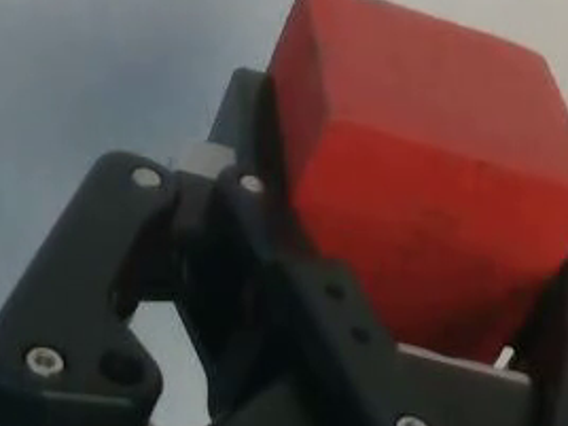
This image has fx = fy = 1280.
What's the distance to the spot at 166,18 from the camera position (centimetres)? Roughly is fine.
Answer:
35cm
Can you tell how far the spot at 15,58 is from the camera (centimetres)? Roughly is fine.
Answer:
35cm
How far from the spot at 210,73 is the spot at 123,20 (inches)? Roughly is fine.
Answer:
1in
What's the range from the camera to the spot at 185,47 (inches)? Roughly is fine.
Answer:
14in
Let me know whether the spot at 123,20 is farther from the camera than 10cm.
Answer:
yes
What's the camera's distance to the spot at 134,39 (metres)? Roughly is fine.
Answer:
0.35m
